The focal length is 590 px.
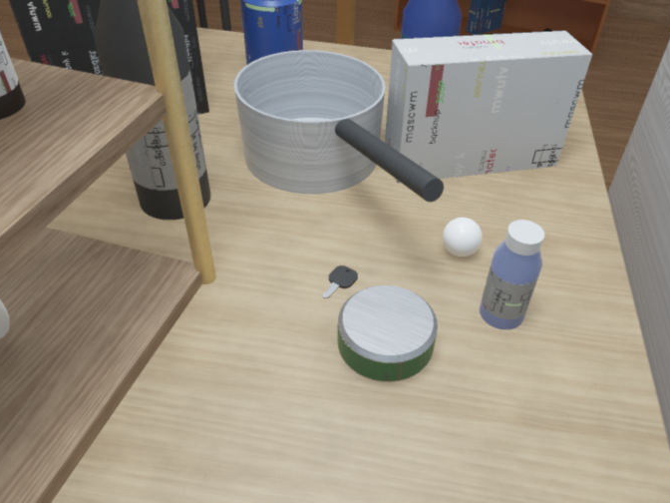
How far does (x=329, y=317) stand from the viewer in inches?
21.35

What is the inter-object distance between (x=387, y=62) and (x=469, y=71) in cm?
34.1

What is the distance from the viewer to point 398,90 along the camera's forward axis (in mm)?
639

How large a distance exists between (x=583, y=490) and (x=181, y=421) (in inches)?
12.10

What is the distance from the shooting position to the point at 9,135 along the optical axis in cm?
39.4

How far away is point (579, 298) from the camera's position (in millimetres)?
561

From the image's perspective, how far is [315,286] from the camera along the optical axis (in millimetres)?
571

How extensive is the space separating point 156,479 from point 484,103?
485mm

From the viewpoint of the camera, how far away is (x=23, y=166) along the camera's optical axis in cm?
36.9

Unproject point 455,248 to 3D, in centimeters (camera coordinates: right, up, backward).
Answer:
(12.1, 0.4, -58.3)

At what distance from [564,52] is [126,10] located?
440 millimetres

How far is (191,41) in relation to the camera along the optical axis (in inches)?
28.85

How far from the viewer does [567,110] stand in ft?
2.194

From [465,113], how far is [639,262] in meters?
0.428

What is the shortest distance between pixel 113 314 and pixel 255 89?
0.337 meters

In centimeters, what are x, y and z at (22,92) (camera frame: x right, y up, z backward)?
(-21.4, 10.9, -42.2)

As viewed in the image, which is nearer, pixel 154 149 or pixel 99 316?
pixel 99 316

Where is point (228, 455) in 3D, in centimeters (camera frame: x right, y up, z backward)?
(-7.8, -15.2, -44.5)

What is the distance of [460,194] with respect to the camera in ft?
2.234
